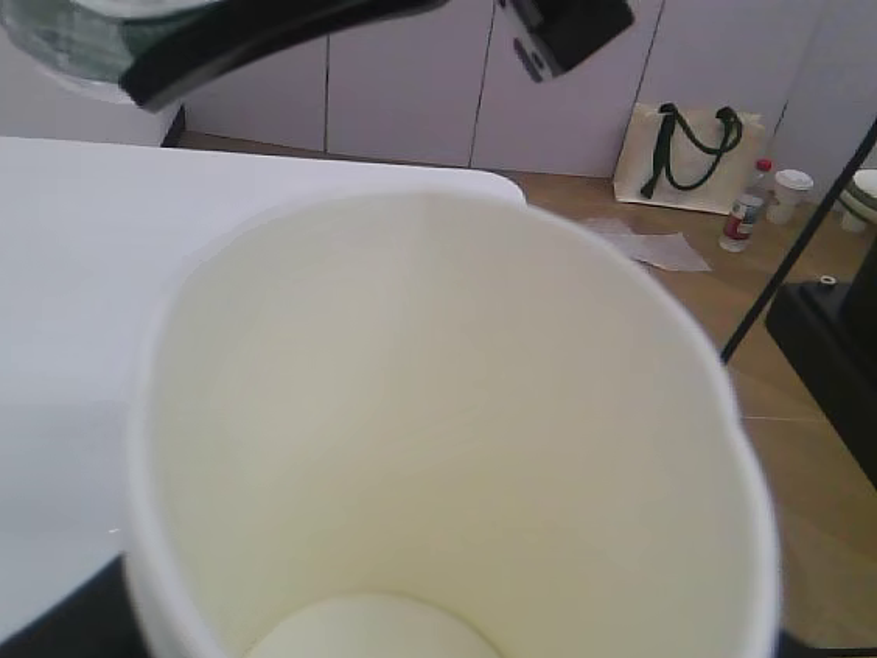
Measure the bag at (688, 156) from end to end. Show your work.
True size ≈ 36.3 cm
Opposite edges: (622, 148), (753, 164)
Apparent size = √((753 − 622)² + (164 − 148)²) = 132 px
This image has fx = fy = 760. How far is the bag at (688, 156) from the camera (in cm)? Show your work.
Distance = focal length × true size ÷ apparent size = 760 × 36.3 ÷ 132 = 209.0 cm
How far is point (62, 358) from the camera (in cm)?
31.6
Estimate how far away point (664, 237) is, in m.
2.023
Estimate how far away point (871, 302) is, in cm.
30.1
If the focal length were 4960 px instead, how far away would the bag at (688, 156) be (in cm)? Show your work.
Distance = focal length × true size ÷ apparent size = 4960 × 36.3 ÷ 132 = 1364.0 cm
